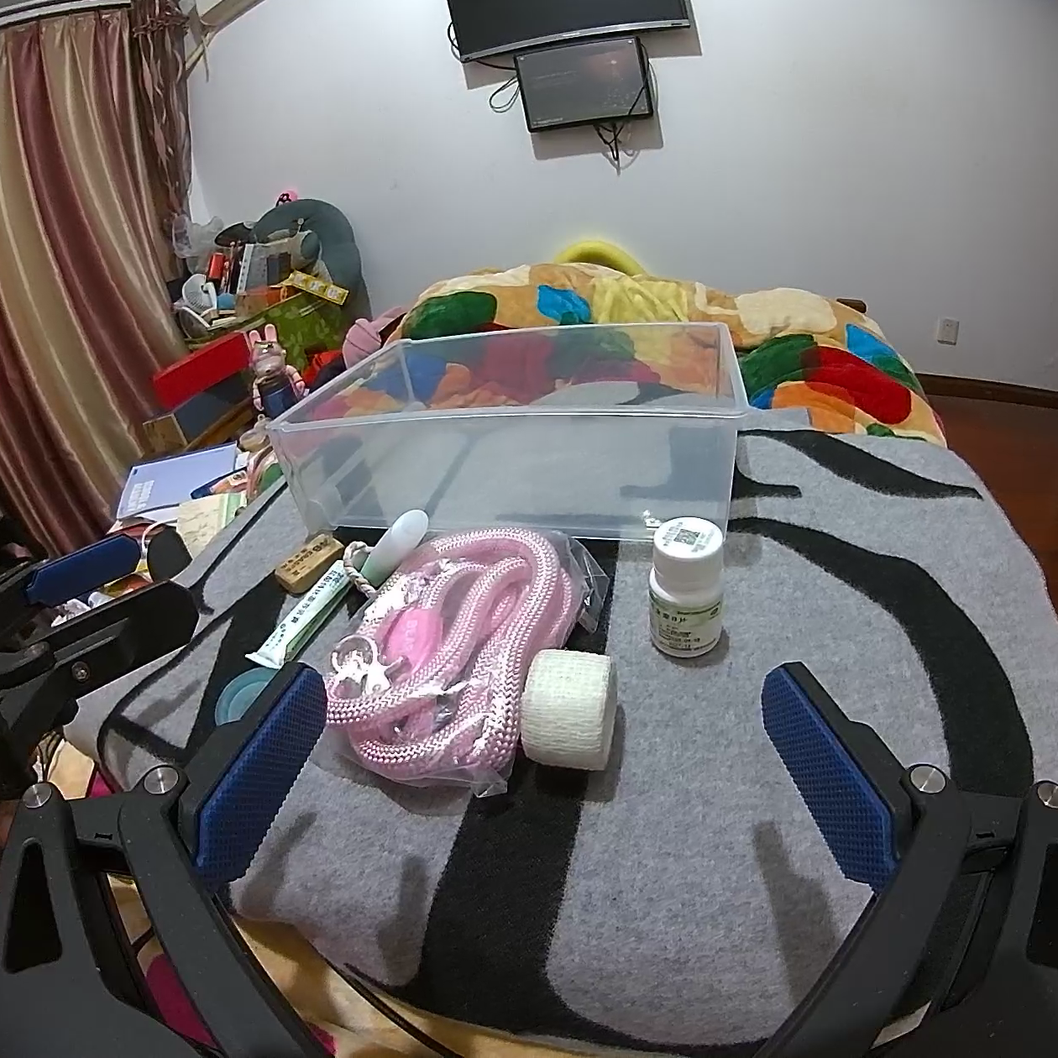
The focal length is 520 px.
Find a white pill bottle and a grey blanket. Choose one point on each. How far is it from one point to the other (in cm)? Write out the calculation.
White pill bottle: pixel (689, 547), depth ≈ 17.1 cm
Grey blanket: pixel (667, 900), depth ≈ 11.5 cm
Gap in the image plane ≈ 9.9 cm
Depth gap = 17.1 - 11.5 = 5.6 cm
Total distance = sqrt(gap in the image plane^2 + depth gap^2) = sqrt(9.9^2 + 5.6^2) = 11.4 cm
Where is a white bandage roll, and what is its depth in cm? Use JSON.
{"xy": [568, 707], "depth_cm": 14.1}
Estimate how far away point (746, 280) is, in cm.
150.2
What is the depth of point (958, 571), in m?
0.188
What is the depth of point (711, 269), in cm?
151.1
